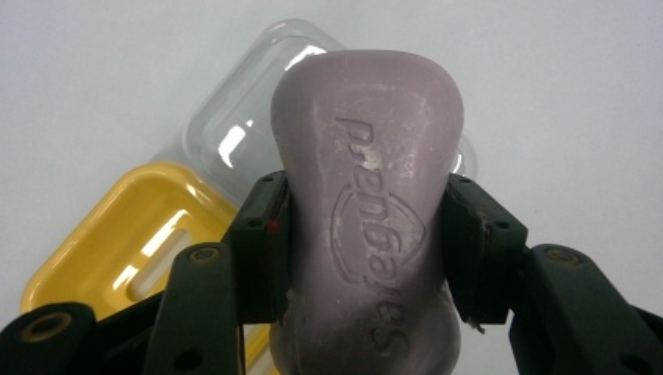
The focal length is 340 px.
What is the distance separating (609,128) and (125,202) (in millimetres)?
244

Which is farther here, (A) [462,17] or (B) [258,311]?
(A) [462,17]

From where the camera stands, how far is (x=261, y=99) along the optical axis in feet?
0.601

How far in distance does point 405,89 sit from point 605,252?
0.171 meters

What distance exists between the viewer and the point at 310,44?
0.186 meters

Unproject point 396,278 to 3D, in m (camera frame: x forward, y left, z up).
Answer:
(0.070, -0.013, -0.019)

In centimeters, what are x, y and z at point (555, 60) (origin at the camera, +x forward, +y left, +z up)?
(18.5, -12.3, 7.0)

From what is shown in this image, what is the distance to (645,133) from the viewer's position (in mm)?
181

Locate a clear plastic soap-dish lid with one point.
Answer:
(236,132)

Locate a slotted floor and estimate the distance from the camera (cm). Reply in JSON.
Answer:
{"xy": [118, 241], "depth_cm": 15.7}

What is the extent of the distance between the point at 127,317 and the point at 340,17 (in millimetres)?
178

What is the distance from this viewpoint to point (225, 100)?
0.602ft

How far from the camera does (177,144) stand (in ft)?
0.595

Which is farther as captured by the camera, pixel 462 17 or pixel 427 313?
pixel 462 17

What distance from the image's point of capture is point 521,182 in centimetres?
17.9

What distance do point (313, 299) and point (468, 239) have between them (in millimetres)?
35

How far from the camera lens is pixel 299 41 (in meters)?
0.186

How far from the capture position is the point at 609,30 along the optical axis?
186 millimetres

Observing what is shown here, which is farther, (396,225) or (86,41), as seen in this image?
(86,41)
